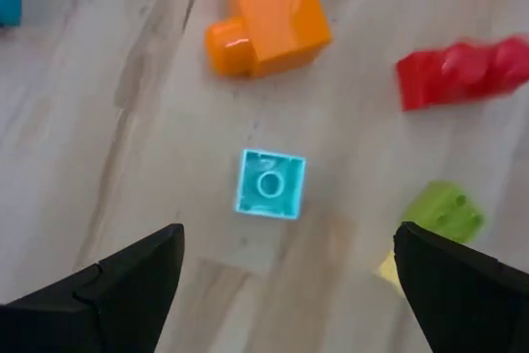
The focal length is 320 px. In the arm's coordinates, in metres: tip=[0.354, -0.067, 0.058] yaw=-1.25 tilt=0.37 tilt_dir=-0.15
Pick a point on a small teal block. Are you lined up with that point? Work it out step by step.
Small teal block: at (271, 184)
Spot straight below the gripper: (262, 216)
Gap right in the picture ≈ 0.005 m
Gap up in the picture ≈ 0.015 m
Picture right, in the arm's axes = (cos(yaw), sin(yaw)) = (cos(-1.25), sin(-1.25)) = (0.315, -0.949)
Picture up, in the arm's axes = (-sin(yaw), cos(yaw)) = (0.949, 0.315)
Move = gap right · picture right + gap up · picture up = 0.005 · (0.315, -0.949) + 0.015 · (0.949, 0.315) = (0.016, 0.000) m
Goal = tip + move = (0.354, -0.067) + (0.016, 0.000) = (0.370, -0.067) m
Length of the move = √(0.016² + 0.000²) = 0.016 m
Lined up (within 0.02 m)? 0.016 < 0.02, so yes
